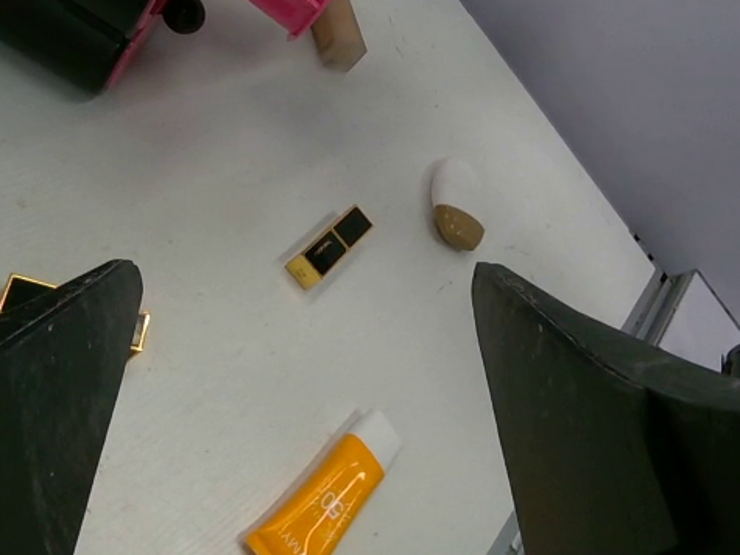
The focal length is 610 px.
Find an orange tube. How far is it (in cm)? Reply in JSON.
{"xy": [296, 540], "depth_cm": 33.2}
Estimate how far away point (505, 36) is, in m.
0.815
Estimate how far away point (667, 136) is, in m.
0.743
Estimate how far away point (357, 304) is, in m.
0.452
